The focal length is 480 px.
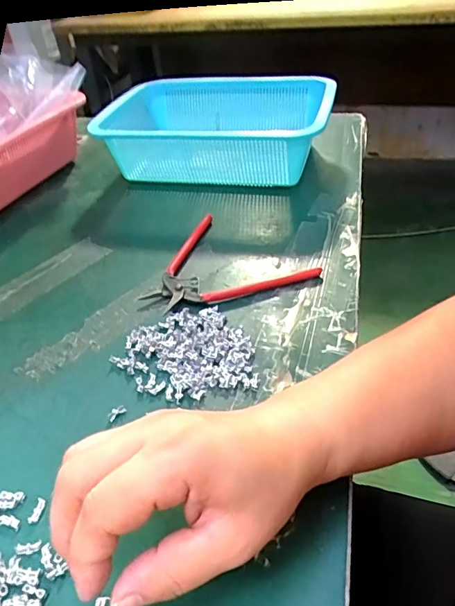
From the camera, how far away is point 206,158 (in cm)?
52.2

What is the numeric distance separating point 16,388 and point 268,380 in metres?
0.18

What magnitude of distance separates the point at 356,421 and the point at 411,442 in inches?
1.70

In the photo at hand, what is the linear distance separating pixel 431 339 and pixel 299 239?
194 mm

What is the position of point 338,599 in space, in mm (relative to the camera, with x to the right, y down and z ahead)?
(52, 138, 222)

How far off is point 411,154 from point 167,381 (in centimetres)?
244.2

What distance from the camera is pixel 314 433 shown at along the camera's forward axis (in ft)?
0.74

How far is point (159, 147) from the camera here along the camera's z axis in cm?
52.6

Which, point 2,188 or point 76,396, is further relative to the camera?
point 2,188

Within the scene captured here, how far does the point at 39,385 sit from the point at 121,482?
18.8 cm

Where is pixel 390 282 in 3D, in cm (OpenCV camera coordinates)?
(57.9, -7.3, 169.9)

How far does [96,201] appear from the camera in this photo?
0.55m

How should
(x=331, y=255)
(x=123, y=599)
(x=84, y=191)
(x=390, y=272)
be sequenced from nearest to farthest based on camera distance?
1. (x=123, y=599)
2. (x=331, y=255)
3. (x=84, y=191)
4. (x=390, y=272)

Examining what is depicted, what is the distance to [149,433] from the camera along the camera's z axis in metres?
0.20

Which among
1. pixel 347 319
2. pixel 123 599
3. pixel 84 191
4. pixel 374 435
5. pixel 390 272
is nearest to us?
pixel 123 599

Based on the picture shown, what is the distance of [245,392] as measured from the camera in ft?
1.06

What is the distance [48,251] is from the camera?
487 mm

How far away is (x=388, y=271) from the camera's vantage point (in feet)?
5.38

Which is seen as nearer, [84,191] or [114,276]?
[114,276]

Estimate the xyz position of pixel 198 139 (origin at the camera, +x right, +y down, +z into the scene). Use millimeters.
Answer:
(-31, -170, 498)

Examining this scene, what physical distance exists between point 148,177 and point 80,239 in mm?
127

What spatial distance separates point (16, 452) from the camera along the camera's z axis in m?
0.30

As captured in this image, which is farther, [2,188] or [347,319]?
[2,188]
